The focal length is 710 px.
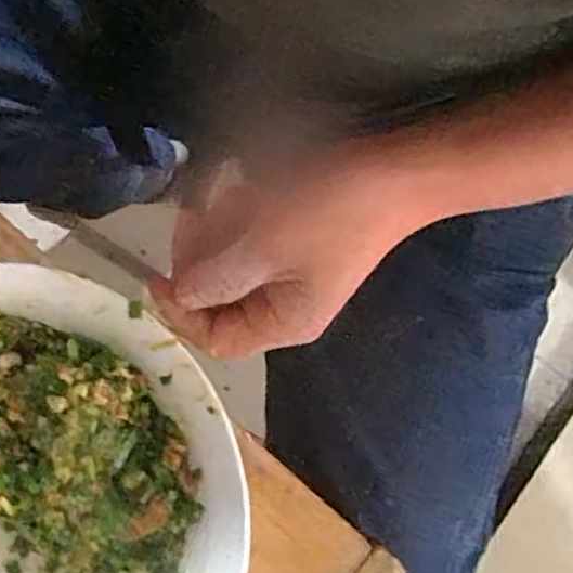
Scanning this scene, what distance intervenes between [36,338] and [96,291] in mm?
37

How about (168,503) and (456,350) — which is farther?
(456,350)

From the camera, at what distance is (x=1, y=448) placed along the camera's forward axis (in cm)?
31.0

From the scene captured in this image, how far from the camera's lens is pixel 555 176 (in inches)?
12.86

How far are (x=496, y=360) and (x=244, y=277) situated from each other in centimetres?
19.2

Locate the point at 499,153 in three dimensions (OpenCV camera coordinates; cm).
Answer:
(8.9, -5.8, 32.1)

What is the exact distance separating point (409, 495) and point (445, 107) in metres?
0.22

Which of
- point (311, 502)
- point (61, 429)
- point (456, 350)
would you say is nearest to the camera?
point (61, 429)

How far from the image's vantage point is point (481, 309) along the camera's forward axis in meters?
0.45

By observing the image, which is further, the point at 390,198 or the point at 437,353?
the point at 437,353

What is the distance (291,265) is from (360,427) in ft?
0.56

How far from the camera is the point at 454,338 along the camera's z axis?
1.453 feet

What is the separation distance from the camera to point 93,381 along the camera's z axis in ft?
1.00

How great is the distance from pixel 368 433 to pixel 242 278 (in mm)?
168

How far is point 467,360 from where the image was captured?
439 mm

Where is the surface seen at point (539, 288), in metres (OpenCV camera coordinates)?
(0.146, 0.000, 0.448)

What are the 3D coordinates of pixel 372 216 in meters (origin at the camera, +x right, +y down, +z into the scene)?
(0.035, -0.031, 0.311)

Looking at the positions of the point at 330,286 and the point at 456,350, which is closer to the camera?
the point at 330,286

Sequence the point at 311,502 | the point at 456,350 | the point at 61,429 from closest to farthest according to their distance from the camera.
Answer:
the point at 61,429
the point at 311,502
the point at 456,350

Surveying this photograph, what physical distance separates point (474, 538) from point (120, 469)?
236 mm

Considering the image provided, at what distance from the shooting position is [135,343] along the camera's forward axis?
0.32m

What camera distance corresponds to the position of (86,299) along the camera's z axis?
0.31 m

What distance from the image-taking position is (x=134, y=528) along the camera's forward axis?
0.31 metres
